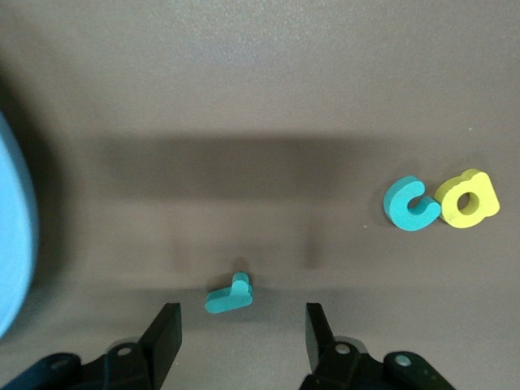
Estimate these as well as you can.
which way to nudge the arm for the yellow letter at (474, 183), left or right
right

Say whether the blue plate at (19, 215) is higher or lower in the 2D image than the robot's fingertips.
higher

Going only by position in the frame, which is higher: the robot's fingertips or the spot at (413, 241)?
the spot at (413, 241)

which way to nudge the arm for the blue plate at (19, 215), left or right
left

